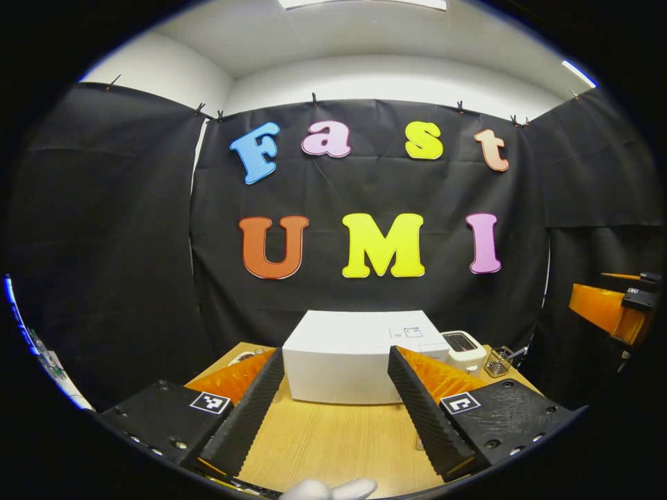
distance camera to the spot at (299, 108): 92.4 centimeters
the spot at (270, 191) depth value: 92.4 centimeters
measured depth of the spot at (267, 204): 92.1 centimeters
the spot at (255, 312) camera distance: 88.1 centimeters
depth at the spot at (170, 185): 74.7 centimeters
